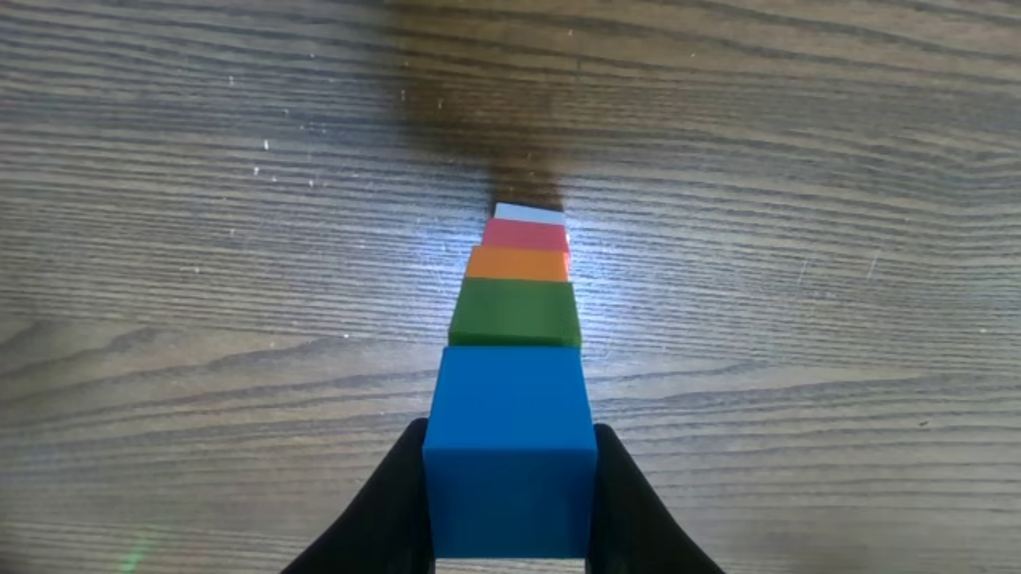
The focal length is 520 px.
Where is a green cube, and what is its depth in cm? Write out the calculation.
Location: (512, 311)
Edges: (455, 311), (576, 313)
Apparent size = sqrt((576 - 455)**2 + (313 - 311)**2) = 121 px
Physical size ~ 2.5 cm
Depth = focal length * physical size / apparent size = 520 * 2.5 / 121 = 10.7 cm
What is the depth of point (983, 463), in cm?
24.0
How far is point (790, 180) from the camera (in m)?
0.189
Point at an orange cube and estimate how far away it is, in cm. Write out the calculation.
Location: (498, 262)
Edges: (470, 261), (567, 265)
Apparent size = sqrt((567 - 470)**2 + (265 - 261)**2) = 97 px
Physical size ~ 2.5 cm
Depth = focal length * physical size / apparent size = 520 * 2.5 / 97 = 13.4 cm
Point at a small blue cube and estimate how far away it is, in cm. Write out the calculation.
Location: (508, 452)
Edges: (423, 452), (595, 452)
Apparent size = 595 - 423 = 172 px
Physical size ~ 2.5 cm
Depth = focal length * physical size / apparent size = 520 * 2.5 / 172 = 7.6 cm
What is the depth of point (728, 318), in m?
0.213
